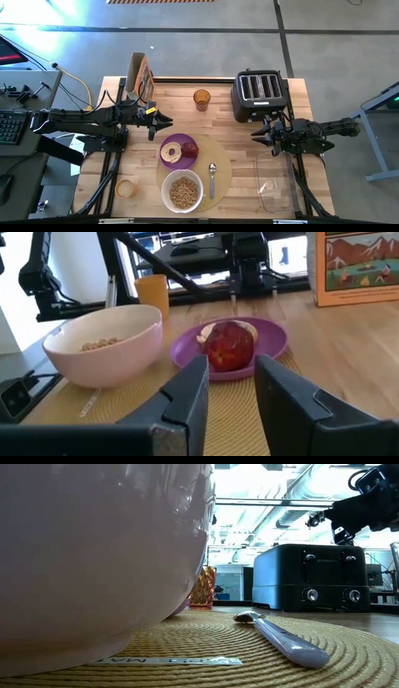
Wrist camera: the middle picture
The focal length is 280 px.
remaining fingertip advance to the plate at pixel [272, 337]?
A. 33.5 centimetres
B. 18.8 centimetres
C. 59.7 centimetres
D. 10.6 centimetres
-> A
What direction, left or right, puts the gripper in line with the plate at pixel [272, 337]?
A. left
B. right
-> B
